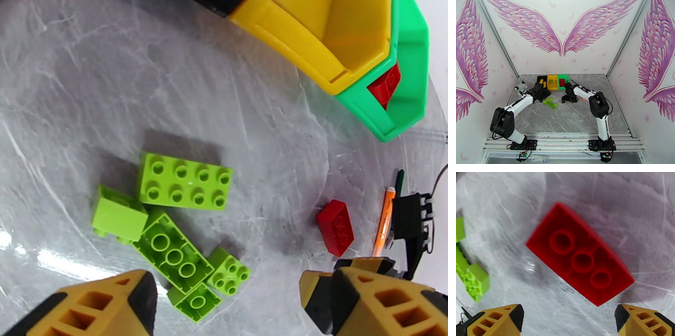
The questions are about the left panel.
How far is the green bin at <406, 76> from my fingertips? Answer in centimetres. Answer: Approx. 31.7 centimetres.
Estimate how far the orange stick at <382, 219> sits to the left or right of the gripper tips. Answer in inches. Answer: 8.7 inches to the right.
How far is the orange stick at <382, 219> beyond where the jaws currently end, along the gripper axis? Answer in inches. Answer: Approx. 8.8 inches.
